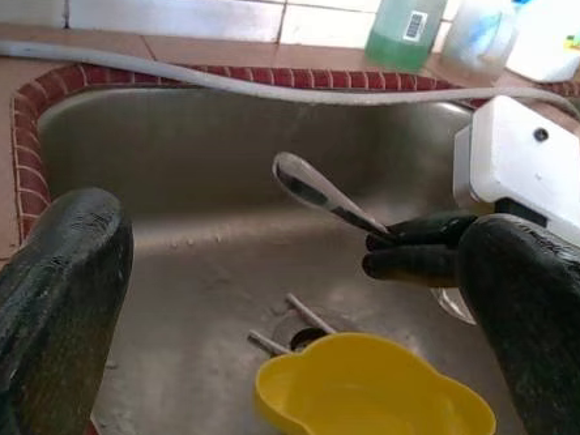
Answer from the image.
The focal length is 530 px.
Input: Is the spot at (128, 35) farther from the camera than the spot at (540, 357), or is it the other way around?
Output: the spot at (128, 35)
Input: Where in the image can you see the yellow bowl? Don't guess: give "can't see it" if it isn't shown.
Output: (372, 414)
